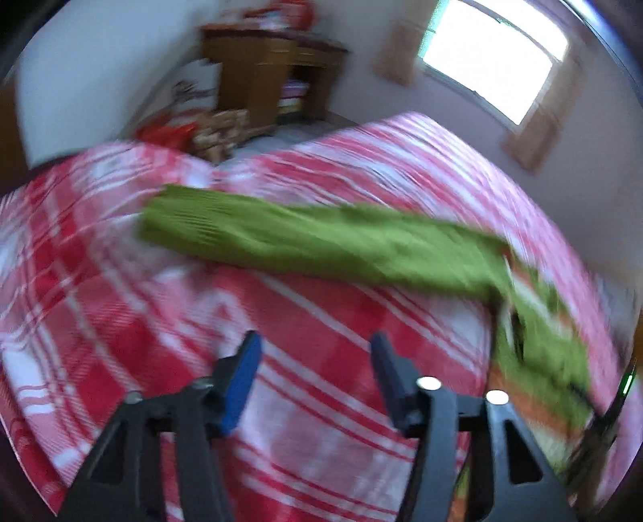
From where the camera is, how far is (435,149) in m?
0.58

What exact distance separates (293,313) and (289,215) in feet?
0.28

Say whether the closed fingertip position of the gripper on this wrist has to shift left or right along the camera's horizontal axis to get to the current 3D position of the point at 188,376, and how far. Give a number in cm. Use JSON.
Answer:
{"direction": "left", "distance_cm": 6.7}

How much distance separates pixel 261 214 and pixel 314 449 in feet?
0.59

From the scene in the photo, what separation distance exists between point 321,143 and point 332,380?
383 mm

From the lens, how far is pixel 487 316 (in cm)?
23.4

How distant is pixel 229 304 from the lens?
150mm

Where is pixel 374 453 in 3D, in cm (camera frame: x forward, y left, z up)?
(13.6, -4.2, -12.7)

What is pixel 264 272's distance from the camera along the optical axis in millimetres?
179

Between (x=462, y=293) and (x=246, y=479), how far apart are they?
0.25 meters

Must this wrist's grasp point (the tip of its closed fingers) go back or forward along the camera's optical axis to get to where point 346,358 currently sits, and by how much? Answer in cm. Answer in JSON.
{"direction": "forward", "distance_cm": 3.5}

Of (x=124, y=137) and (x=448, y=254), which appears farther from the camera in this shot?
(x=124, y=137)

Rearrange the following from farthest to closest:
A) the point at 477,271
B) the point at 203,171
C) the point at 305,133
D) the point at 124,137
the point at 305,133 → the point at 124,137 → the point at 203,171 → the point at 477,271

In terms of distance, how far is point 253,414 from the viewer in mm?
127

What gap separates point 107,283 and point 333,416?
0.592 ft

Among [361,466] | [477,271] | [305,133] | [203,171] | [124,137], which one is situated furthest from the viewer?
[305,133]

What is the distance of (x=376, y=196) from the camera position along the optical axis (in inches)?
11.15

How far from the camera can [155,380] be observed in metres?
0.10

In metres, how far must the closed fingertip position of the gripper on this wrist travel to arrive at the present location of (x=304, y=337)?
0.04

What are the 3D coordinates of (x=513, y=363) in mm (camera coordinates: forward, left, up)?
(199, -228, -104)

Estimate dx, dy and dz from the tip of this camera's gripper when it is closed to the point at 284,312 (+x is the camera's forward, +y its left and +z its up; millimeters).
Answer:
(41, 21, 7)

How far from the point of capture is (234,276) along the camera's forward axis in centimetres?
16.5

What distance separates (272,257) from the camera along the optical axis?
0.567 feet

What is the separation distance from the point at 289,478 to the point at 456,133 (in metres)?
2.31

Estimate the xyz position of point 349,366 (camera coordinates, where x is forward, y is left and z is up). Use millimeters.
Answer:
(164, -24, -65)

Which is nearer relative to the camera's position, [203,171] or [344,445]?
[344,445]

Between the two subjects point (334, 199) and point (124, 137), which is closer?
point (334, 199)
